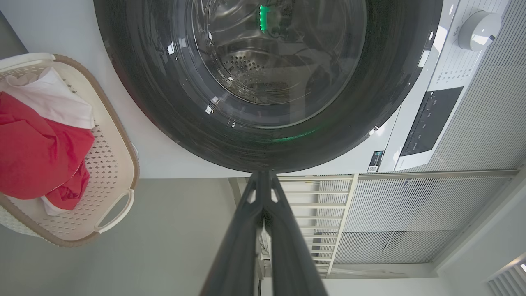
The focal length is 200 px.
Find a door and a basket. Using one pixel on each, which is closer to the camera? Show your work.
Door: at (164, 102), depth ≈ 34.7 cm
Basket: at (119, 164), depth ≈ 45.0 cm
Comparison: 34.7 < 45.0
Closer to the camera: door
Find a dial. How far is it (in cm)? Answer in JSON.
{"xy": [478, 28], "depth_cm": 26.8}
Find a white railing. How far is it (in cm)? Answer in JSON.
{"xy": [328, 214], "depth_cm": 178.1}
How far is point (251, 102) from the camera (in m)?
0.404
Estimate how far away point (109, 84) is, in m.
0.372
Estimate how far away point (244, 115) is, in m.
0.413
